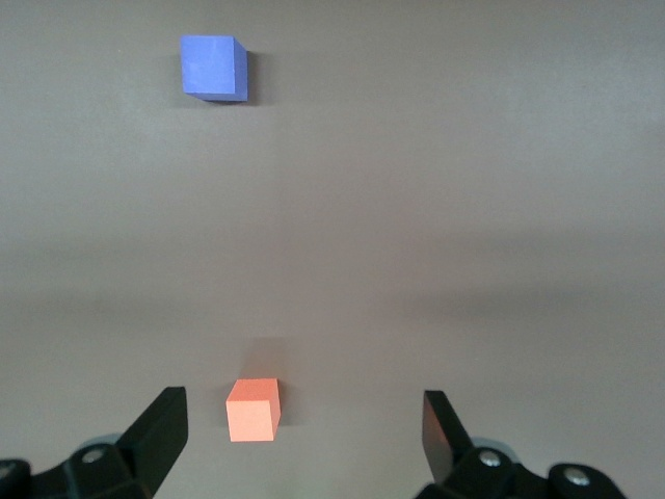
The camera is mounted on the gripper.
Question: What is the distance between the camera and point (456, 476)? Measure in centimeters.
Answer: Approximately 10.0 centimeters.

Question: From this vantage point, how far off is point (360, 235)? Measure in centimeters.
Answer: Approximately 54.8 centimeters.

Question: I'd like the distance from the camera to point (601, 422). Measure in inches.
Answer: Approximately 23.7 inches.

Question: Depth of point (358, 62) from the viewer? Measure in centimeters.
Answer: Approximately 49.9 centimeters.

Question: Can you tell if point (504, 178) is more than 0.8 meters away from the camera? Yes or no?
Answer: No.

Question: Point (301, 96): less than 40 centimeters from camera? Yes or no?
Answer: No.

